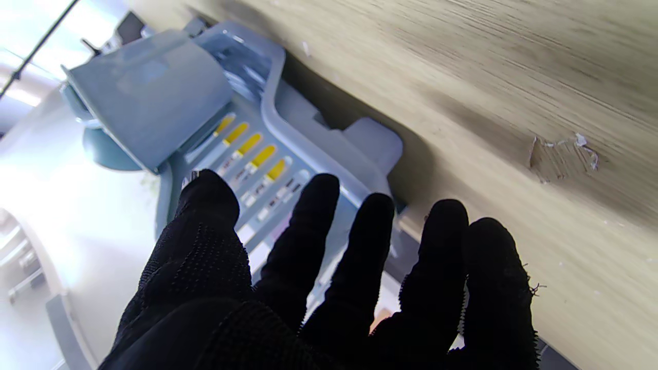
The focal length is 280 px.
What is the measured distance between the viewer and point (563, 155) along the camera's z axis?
0.405 ft

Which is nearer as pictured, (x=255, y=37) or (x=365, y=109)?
(x=365, y=109)

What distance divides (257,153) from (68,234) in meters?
0.921

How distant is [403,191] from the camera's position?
1.164 ft

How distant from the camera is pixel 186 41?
252 millimetres

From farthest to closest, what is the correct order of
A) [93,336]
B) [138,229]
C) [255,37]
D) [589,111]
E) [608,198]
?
[138,229]
[93,336]
[255,37]
[608,198]
[589,111]

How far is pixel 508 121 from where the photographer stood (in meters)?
0.131

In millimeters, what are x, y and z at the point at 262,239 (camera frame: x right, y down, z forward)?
(-43, 36, 209)

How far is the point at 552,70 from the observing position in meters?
0.097

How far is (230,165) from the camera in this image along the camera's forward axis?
0.798 feet

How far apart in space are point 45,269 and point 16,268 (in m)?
0.109

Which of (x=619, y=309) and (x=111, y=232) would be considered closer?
(x=619, y=309)

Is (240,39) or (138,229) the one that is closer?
(240,39)

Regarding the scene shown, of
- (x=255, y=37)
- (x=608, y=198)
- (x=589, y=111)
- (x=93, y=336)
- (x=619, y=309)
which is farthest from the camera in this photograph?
(x=93, y=336)

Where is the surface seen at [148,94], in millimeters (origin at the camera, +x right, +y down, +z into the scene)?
(-137, -77, 223)

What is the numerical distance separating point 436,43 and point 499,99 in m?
0.038

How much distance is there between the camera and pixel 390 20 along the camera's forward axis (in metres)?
0.133

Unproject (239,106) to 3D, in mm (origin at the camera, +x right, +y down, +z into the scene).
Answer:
(-77, -81, 267)

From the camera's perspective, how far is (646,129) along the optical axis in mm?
89

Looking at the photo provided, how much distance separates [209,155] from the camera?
9.93 inches

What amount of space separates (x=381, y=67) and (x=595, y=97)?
10.4cm

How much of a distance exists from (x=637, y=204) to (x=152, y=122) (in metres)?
0.292

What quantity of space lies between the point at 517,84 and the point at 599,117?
29 millimetres
